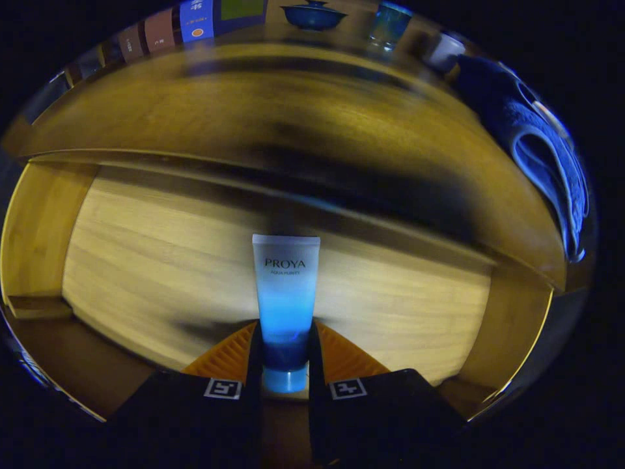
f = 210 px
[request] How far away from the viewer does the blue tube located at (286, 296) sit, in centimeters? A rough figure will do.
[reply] Approximately 11 centimeters.
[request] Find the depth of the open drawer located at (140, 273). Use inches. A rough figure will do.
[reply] Approximately 4 inches.
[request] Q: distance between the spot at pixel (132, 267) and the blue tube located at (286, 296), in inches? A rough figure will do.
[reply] Approximately 5 inches.
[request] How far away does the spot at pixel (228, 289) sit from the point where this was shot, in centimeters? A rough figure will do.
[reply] Approximately 12 centimeters.
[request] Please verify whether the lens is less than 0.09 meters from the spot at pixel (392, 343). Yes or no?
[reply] No.
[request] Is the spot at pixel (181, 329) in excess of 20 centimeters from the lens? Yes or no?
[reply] No.
